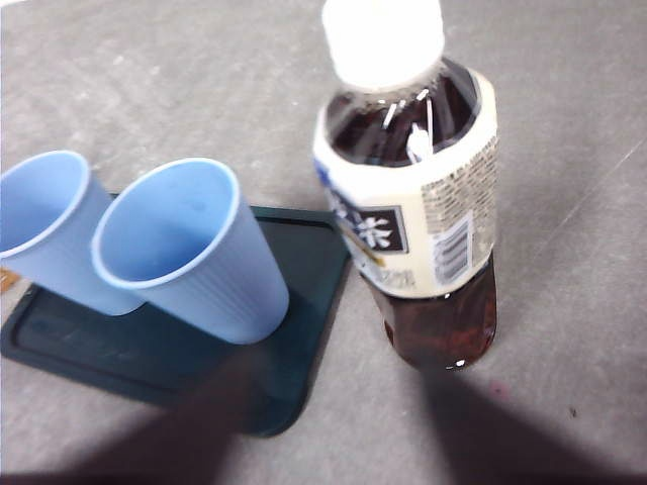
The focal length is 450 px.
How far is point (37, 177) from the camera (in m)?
0.312
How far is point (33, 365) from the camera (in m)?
0.341
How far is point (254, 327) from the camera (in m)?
0.286
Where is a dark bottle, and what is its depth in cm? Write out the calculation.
Pixel: (420, 211)
Endpoints: (322, 184), (495, 184)
Size in pixels = 495 - 322 = 173 px
Physical size ≈ 5.9 cm
Distance = focal length · physical size / size in pixels = 450 · 5.9 / 173 = 15.3 cm
